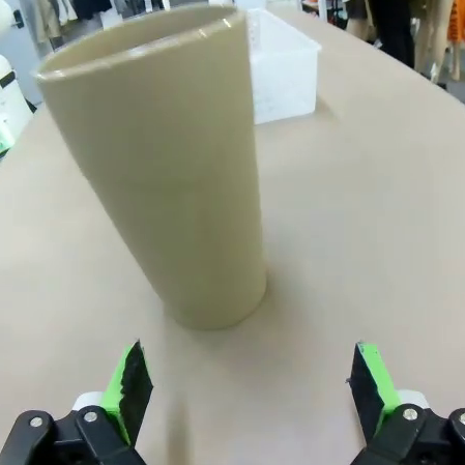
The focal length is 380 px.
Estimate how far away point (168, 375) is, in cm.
19.5
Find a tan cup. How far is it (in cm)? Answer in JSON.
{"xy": [148, 95], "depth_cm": 10.5}
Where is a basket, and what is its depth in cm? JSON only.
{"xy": [284, 55], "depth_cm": 32.4}
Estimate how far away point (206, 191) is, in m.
0.14
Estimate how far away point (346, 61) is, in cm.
49.3
